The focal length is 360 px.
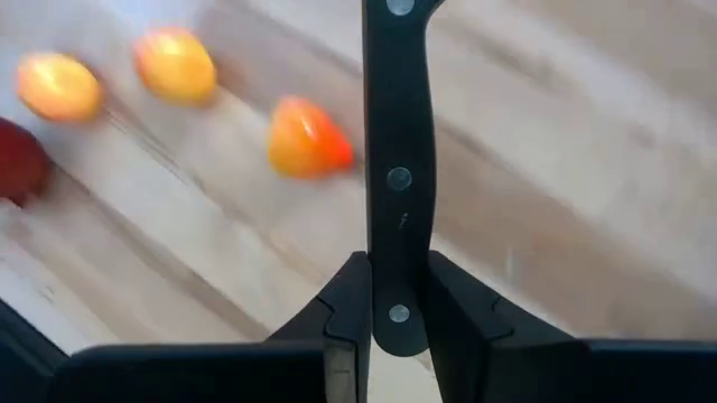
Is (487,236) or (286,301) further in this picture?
(286,301)

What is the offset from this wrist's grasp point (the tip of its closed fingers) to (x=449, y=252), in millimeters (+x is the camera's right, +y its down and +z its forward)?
(29, 5, 62)

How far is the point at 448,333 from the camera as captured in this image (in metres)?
0.076

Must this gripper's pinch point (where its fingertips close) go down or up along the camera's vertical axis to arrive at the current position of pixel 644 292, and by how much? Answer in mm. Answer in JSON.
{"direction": "down", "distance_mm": 20}

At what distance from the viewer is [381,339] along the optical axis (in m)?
0.101

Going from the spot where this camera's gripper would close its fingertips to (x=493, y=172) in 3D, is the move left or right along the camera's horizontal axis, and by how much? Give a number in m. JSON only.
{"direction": "right", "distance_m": 0.047}

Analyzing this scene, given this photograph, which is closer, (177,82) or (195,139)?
(177,82)

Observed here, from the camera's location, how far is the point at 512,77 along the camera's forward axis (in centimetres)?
15.7

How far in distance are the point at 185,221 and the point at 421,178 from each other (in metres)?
0.156

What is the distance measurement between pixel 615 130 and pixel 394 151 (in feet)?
0.390

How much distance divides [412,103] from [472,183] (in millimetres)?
91

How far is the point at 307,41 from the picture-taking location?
173mm

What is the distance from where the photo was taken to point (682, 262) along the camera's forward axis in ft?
0.499

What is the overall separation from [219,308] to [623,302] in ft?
0.648

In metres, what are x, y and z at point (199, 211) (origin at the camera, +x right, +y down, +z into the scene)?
(-0.089, 0.004, 0.194)

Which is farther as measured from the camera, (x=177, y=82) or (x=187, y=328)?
(x=187, y=328)

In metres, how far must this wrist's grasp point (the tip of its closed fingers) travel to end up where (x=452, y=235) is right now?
0.067

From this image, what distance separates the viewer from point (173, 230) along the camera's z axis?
0.199 meters

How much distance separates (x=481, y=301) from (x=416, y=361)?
0.122 m

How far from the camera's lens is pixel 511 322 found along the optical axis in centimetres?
6.3

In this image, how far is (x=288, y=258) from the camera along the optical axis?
0.187 meters

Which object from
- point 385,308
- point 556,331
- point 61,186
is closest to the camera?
point 556,331

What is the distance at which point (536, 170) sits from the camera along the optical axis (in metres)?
0.160

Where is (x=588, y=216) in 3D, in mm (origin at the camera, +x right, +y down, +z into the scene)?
(97, 6, 157)

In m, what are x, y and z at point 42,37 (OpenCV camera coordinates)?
(-0.182, -0.093, 0.203)

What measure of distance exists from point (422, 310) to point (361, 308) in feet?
0.101

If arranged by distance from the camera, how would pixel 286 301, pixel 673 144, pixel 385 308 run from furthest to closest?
pixel 286 301 → pixel 673 144 → pixel 385 308
